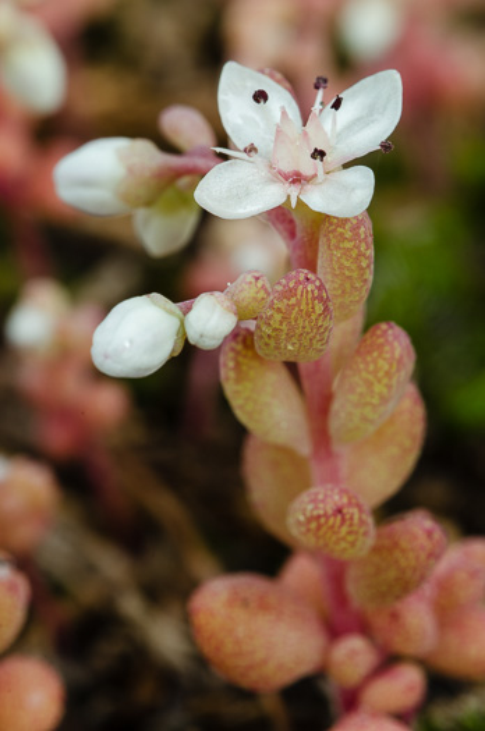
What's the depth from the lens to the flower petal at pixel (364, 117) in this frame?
2.3 in
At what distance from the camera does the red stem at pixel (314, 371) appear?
2.3 in
